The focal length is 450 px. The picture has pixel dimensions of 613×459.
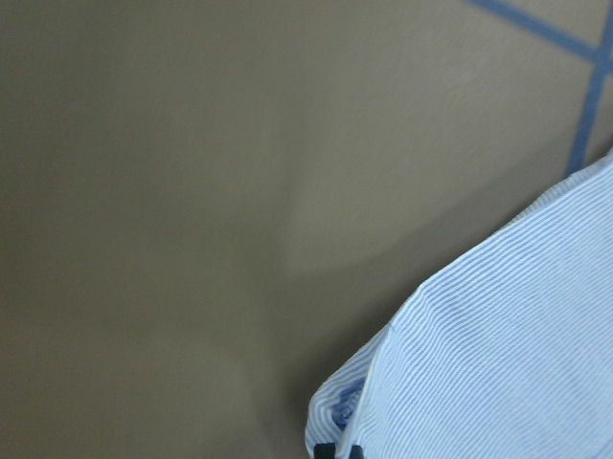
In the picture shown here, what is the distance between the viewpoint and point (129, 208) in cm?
20.8

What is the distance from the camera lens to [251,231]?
8.58 inches

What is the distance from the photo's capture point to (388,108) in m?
0.23

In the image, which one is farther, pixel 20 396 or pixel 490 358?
pixel 490 358

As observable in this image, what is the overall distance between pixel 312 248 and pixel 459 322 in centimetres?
8.2

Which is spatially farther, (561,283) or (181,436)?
(561,283)

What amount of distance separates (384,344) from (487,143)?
0.413ft

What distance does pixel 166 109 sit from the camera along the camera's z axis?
213mm

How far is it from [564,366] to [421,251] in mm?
97

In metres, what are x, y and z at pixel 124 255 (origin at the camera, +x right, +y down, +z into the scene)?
(-0.084, 0.011, 0.206)

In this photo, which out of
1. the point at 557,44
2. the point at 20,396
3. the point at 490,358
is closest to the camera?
the point at 20,396

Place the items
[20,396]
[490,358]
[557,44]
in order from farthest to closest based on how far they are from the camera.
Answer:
[557,44] > [490,358] > [20,396]

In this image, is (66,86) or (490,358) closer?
(66,86)

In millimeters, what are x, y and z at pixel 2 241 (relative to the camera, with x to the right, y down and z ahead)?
(-135, 4, 197)

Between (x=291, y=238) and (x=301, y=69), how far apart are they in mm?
87

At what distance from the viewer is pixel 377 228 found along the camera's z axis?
23.0 centimetres

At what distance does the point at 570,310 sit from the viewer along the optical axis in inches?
9.31

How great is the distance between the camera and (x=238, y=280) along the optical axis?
0.706 feet

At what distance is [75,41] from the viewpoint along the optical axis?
0.678 ft

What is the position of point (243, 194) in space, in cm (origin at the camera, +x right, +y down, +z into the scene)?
(-3.1, -1.8, 21.8)

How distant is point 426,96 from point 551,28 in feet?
0.30

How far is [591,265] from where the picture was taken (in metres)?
0.24

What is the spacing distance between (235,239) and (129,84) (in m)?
0.09
